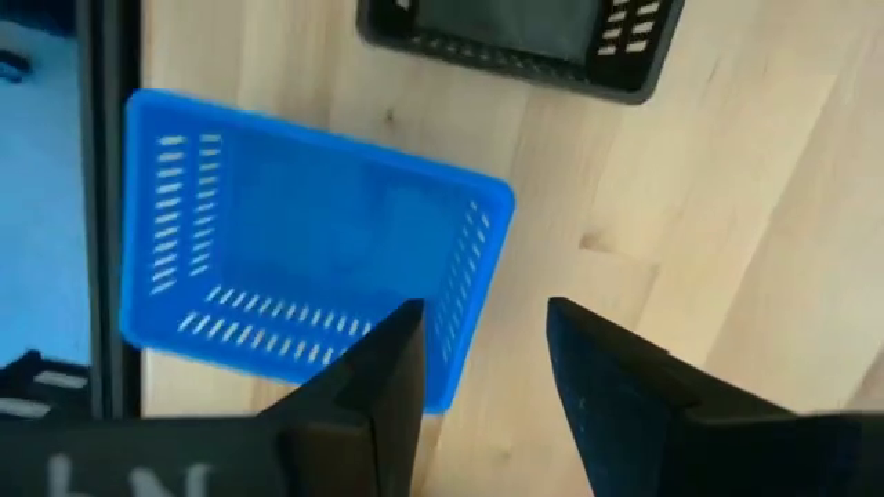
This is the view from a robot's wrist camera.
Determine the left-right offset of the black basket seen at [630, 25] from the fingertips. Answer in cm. right: 6.4
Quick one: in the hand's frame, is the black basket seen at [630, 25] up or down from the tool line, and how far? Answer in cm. up: 7.6
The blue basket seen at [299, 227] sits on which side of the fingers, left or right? left
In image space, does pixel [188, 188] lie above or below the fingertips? above
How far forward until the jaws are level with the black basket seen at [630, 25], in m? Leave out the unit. 0.102
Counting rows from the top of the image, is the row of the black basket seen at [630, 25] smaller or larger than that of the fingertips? smaller
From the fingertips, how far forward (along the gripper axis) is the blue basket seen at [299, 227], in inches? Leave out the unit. 5.4
